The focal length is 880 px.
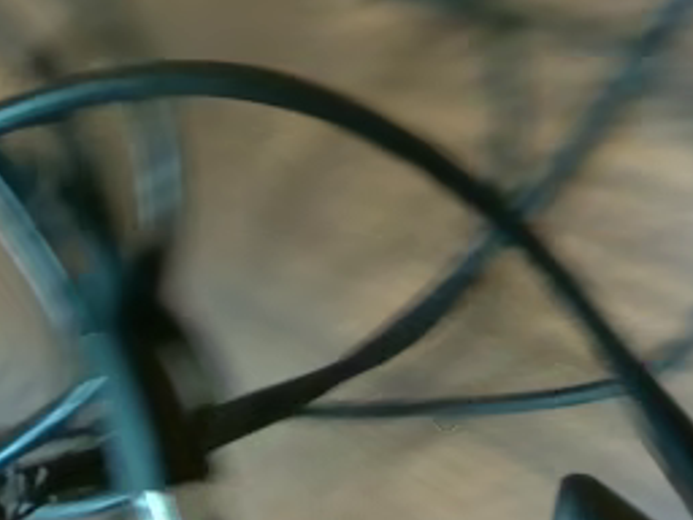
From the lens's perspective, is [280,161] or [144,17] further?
[144,17]

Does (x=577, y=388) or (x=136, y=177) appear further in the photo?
(x=136, y=177)

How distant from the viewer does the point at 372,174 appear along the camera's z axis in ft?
0.805

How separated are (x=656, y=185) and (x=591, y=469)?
65 millimetres

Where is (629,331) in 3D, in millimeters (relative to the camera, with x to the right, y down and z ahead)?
(60, 15, 194)

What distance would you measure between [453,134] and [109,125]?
17.6cm

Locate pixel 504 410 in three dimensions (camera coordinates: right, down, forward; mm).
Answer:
(38, 36, 219)

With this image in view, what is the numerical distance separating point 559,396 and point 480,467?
1.23 inches

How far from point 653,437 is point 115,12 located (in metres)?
0.256

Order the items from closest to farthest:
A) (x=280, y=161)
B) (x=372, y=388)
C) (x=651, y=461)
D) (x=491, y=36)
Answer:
(x=651, y=461), (x=491, y=36), (x=372, y=388), (x=280, y=161)

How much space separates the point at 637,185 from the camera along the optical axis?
0.623 feet

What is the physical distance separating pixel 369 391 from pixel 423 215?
2.13 inches

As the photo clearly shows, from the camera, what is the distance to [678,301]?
186 mm

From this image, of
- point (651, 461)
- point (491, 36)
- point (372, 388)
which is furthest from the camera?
point (372, 388)

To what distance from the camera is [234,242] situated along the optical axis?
0.293m

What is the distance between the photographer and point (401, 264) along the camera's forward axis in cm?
24.0

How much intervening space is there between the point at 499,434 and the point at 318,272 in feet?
0.244

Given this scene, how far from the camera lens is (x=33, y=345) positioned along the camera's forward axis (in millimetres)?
412

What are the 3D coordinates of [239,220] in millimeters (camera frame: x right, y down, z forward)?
(-36, -13, 291)

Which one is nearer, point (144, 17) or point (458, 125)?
point (458, 125)

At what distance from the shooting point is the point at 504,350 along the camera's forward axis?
0.218 meters

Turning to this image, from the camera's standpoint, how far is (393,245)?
24.2 centimetres

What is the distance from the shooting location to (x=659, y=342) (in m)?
0.189
